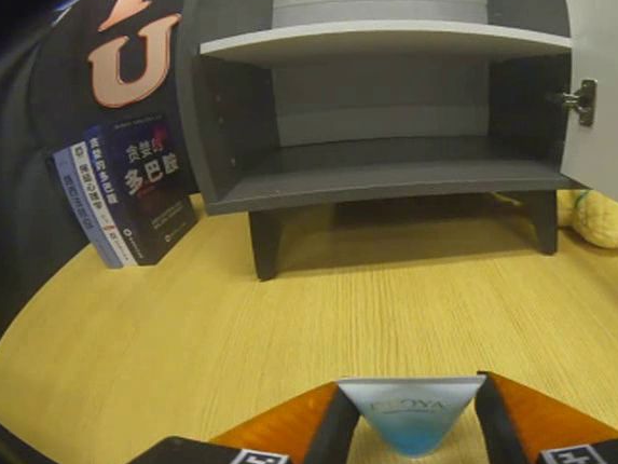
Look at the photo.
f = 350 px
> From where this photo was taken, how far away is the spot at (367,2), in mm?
486
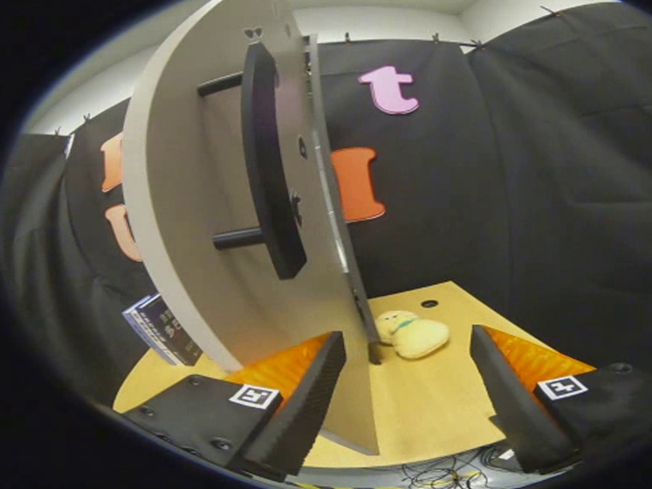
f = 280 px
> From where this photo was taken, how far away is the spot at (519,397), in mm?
70
